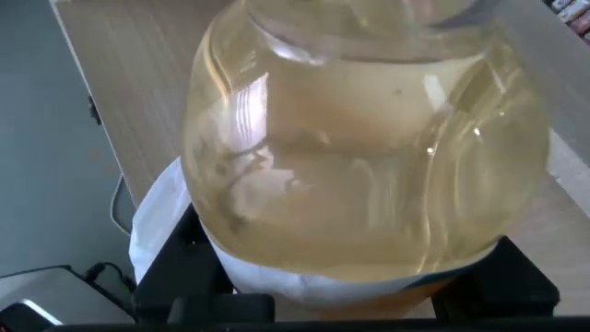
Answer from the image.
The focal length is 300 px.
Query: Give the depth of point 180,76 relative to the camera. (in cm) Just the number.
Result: 47.6
